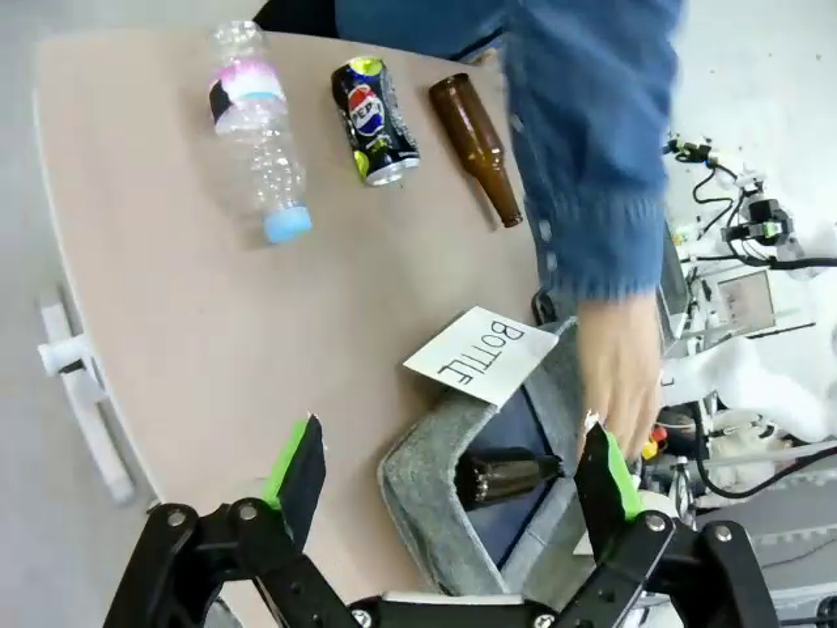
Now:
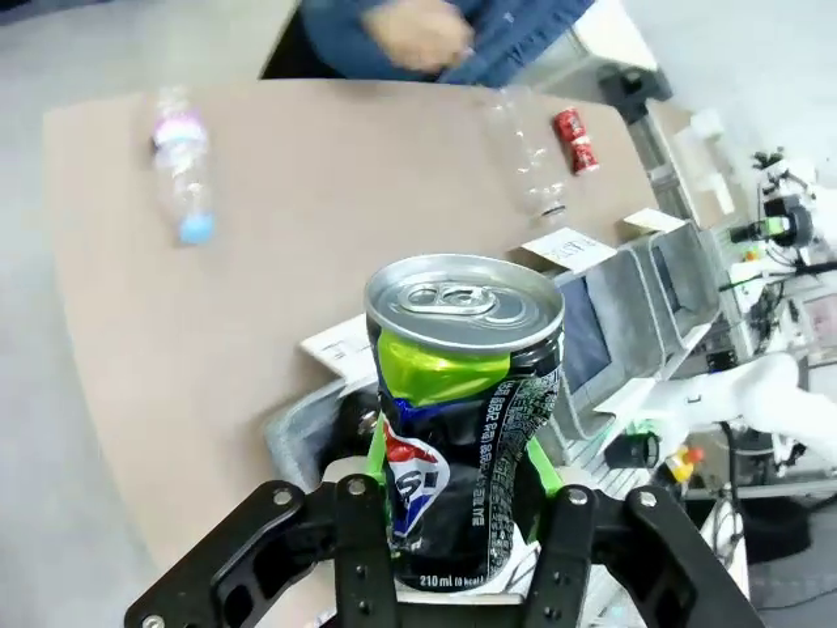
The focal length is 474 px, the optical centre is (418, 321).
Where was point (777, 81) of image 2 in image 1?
[695, 74]
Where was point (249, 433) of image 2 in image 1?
[363, 484]
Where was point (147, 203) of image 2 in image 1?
[204, 183]
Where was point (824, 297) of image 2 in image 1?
[738, 278]
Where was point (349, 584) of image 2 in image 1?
on the gripper
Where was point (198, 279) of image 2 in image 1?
[282, 291]
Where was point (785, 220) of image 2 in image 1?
[778, 225]
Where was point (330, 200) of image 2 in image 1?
[403, 190]
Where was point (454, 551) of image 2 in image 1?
moved
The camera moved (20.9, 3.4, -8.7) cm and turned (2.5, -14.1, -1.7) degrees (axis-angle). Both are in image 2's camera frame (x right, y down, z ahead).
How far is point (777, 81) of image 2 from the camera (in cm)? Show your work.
In image 1: (695, 74)
Lens distortion: too large to triangulate
Depth by eye ≈ 239.1 cm
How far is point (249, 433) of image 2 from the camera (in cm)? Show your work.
In image 1: (363, 484)
Lens distortion: too large to triangulate
Depth by eye ≈ 44.2 cm
